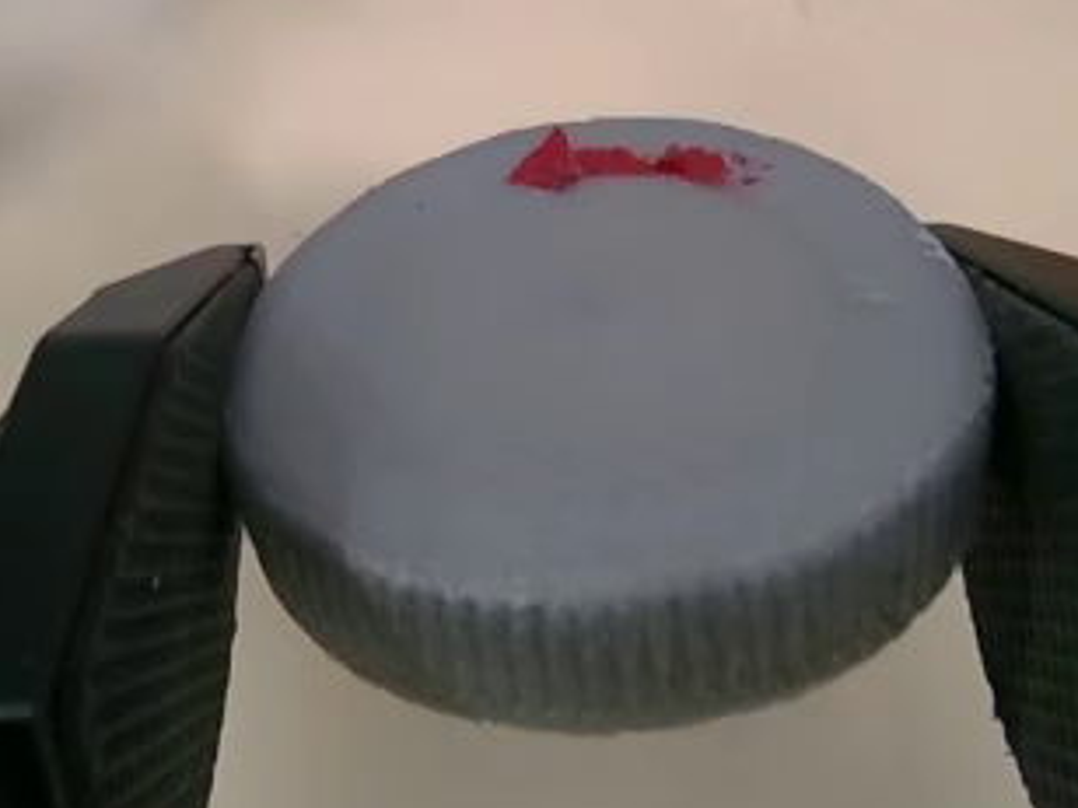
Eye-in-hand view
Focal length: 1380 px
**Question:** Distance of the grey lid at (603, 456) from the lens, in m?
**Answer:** Roughly 0.075 m.

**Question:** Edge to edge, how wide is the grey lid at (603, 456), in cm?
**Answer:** It's about 4.5 cm across.

